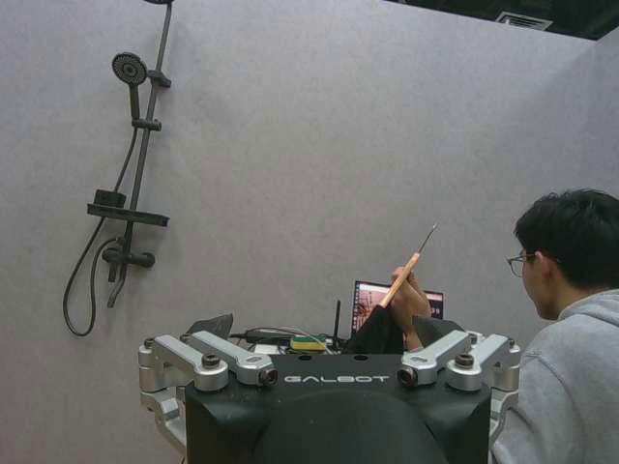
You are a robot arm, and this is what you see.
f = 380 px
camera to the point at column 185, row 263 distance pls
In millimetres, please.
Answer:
It's roughly 1531 millimetres from the lens.
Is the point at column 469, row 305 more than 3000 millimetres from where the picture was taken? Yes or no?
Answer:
no
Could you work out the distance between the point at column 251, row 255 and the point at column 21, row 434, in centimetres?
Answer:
Just about 112.8 centimetres.
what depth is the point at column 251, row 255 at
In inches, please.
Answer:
Roughly 61.0 inches.
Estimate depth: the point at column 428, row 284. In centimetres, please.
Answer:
158.9 centimetres or so.
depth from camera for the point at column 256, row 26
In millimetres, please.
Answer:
1574 millimetres from the camera.
